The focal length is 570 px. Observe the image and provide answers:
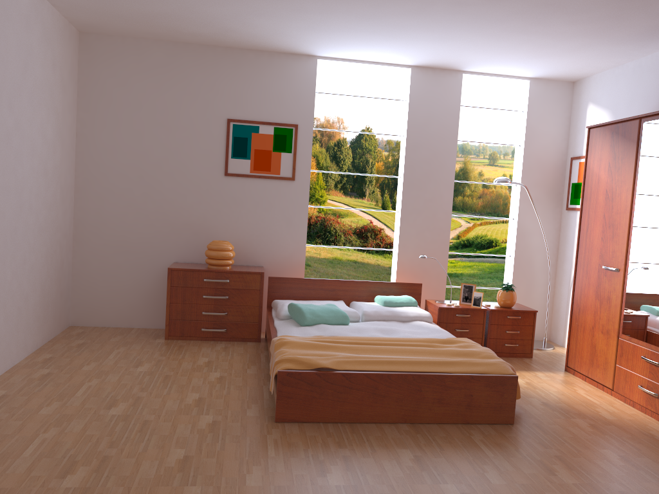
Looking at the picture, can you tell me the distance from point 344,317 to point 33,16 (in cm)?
308

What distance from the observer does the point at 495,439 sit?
3.16 metres

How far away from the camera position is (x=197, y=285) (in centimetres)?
487

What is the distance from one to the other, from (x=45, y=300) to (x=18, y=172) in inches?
44.4

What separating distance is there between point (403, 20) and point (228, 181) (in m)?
2.11

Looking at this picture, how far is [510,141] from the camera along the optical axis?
7.38 meters

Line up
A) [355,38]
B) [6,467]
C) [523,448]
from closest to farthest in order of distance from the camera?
[6,467]
[523,448]
[355,38]

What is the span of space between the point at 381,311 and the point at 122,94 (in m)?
2.95

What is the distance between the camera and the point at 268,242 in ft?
17.5

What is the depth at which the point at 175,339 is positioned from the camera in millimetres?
4881

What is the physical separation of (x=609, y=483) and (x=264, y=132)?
3855 millimetres

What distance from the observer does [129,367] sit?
4037mm

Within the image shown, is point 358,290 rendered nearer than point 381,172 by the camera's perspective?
Yes

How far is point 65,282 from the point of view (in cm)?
496

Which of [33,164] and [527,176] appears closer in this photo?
[33,164]

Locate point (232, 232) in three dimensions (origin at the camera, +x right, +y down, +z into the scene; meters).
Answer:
(-0.90, -0.13, 5.28)

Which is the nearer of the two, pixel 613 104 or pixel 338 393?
pixel 338 393

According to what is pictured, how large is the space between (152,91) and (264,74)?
3.30 ft

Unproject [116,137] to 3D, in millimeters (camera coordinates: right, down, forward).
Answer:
(-1889, -974, 5068)

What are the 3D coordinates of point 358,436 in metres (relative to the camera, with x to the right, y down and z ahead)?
(0.15, 1.03, 3.09)

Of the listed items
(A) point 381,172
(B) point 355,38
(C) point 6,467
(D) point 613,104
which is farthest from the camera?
(A) point 381,172

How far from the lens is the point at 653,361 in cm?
367

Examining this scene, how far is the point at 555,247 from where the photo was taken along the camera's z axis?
18.8 feet
